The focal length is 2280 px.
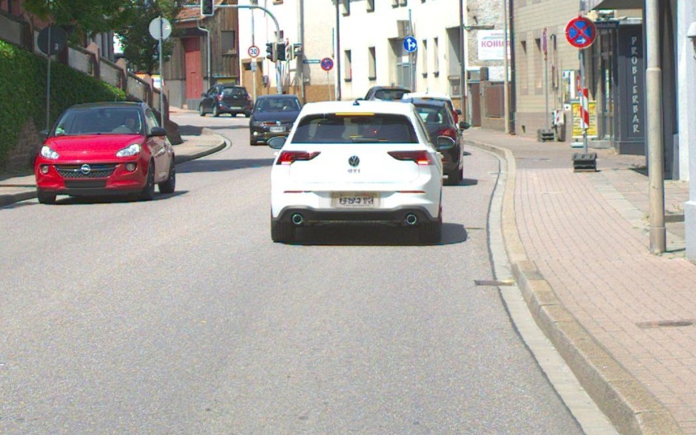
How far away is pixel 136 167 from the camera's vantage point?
33342mm

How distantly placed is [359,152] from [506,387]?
10.3 metres

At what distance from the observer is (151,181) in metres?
33.4

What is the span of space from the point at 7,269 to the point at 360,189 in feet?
12.4

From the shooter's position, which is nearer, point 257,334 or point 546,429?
point 546,429

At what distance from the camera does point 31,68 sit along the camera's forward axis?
44745mm

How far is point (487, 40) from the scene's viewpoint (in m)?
77.3

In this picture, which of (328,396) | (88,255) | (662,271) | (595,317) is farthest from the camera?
(88,255)

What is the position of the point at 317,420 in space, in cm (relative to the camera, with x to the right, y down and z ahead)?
(-15, 97, 1102)

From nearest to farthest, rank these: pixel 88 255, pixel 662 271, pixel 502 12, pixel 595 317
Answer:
pixel 595 317
pixel 662 271
pixel 88 255
pixel 502 12

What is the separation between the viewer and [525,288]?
17.9 metres

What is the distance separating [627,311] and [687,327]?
1.27m

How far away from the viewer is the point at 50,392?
11945 millimetres

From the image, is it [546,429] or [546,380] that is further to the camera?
[546,380]

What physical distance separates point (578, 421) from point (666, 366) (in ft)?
3.73

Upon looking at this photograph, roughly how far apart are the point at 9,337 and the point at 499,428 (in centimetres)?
460

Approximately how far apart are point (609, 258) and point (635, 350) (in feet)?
24.8

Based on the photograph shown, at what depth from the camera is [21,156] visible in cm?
4404

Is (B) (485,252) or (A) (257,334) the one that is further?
(B) (485,252)

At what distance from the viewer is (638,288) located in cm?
1610

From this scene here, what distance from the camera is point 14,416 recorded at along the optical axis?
432 inches

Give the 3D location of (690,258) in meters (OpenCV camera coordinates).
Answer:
(2.79, 0.33, 18.67)

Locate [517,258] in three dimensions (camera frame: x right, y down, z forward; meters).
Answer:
(1.55, 0.37, 20.92)
